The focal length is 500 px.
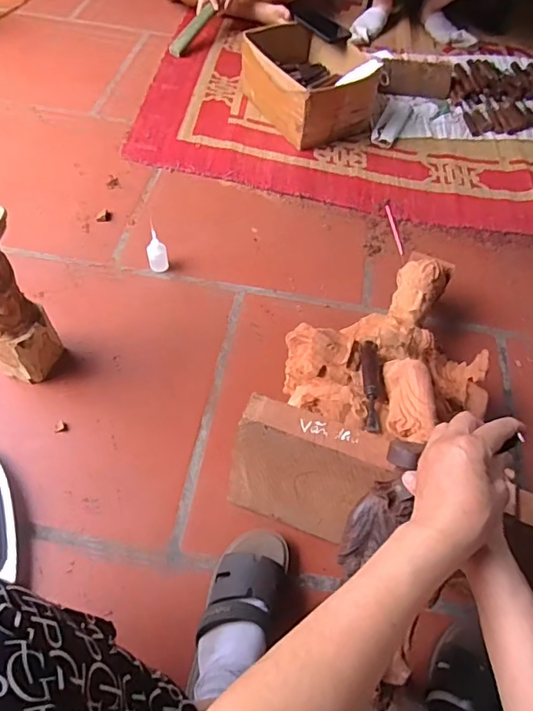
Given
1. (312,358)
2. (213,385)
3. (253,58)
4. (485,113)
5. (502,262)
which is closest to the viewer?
(312,358)

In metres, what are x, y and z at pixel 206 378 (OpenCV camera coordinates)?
(-0.105, 0.039, 0.879)

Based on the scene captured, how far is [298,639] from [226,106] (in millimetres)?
1370

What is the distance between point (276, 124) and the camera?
4.353ft

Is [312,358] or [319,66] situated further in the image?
[319,66]

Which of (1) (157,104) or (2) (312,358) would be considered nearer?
(2) (312,358)

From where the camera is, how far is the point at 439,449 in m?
0.409

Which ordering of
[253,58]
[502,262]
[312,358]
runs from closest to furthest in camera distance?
[312,358] → [502,262] → [253,58]

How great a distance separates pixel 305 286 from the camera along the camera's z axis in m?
1.017

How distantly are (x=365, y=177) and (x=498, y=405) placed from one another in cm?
63.4

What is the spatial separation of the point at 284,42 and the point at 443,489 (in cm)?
135.9

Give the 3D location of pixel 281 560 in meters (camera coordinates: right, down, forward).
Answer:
(0.020, 0.277, 0.684)

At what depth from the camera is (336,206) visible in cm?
116.0

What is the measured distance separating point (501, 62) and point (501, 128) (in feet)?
1.398

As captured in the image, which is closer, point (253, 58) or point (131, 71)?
point (253, 58)

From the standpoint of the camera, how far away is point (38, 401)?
0.821 m

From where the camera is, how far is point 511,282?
1080 mm

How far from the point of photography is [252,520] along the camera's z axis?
2.410 feet

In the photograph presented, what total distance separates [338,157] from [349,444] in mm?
931

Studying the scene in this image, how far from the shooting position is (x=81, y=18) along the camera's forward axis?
5.384 ft

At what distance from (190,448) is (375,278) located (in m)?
0.536

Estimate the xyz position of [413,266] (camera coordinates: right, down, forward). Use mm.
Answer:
(267, -161, 915)

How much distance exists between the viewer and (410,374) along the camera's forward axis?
682mm
